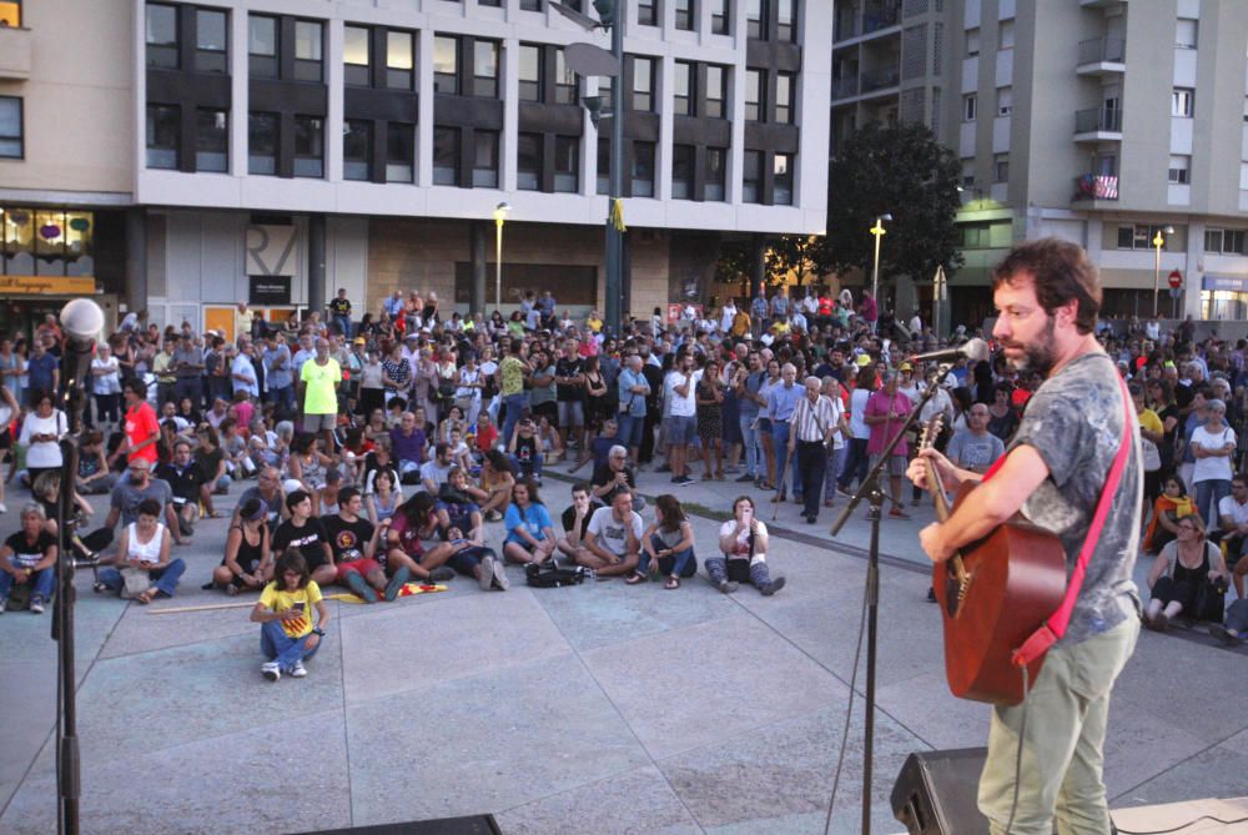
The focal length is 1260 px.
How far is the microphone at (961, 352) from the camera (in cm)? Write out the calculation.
Edges: (908, 357), (989, 355)
True size parallel to the image plane ≈ 26.5 cm
Size in the image = √((989 − 908)² + (357 − 355)²) = 81 px
Depth = focal length × true size ÷ size in the image = 1260 × 26.5 ÷ 81 = 412.2 cm
